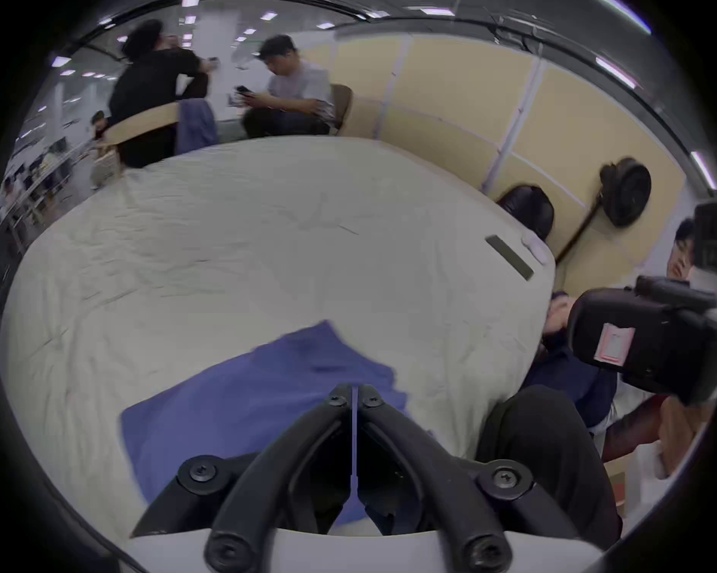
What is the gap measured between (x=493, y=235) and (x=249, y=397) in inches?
26.95

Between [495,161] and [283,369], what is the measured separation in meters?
1.39

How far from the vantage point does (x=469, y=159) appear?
1056 millimetres

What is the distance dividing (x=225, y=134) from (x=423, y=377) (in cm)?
201.8

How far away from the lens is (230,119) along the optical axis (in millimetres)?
1188

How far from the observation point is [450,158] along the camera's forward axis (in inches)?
45.25

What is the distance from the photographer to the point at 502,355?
283mm

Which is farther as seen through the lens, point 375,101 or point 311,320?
point 375,101

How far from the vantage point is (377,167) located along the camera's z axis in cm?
69.2

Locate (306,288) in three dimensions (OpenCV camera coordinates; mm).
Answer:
(-71, 3, 288)

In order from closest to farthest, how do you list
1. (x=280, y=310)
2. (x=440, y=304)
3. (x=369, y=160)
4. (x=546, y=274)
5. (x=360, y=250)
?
(x=280, y=310) → (x=440, y=304) → (x=360, y=250) → (x=546, y=274) → (x=369, y=160)

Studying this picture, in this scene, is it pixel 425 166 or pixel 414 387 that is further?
pixel 425 166

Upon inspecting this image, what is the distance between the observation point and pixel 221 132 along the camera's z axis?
1.21m

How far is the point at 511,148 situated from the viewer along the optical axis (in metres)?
0.84

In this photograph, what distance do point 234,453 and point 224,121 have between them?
6.600ft

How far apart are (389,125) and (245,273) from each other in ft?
5.53

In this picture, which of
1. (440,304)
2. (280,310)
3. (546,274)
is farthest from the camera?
(546,274)

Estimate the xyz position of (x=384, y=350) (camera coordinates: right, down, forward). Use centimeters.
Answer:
(3.1, 7.7, 25.2)

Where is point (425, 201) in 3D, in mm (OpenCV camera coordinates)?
(193, -247, 577)

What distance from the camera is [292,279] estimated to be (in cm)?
29.3

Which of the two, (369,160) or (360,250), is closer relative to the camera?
(360,250)

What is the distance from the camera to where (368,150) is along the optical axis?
869 millimetres

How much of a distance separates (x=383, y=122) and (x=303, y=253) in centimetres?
165.7
